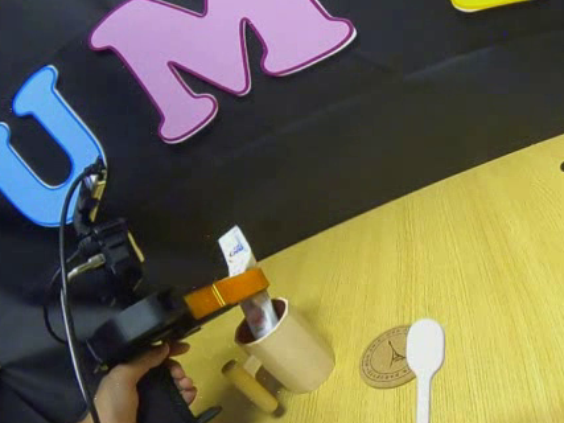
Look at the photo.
A string stretched from the spot at column 309, row 134 to the spot at column 264, row 343 would measure 0.41 metres.
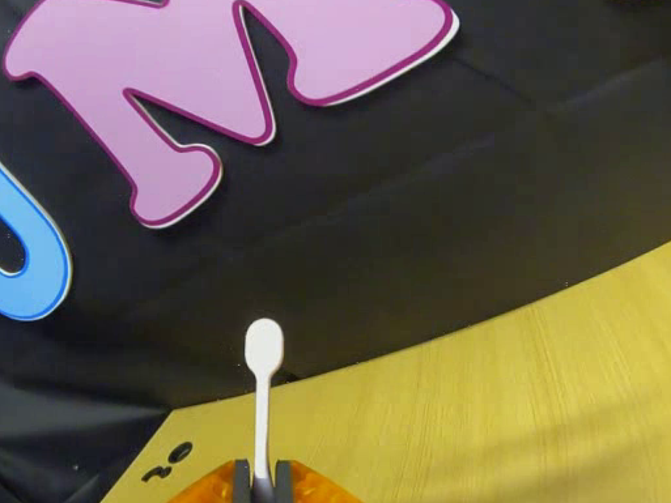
A string stretched from the spot at column 187, row 133 to the spot at column 335, row 272 would measure 0.22 metres.
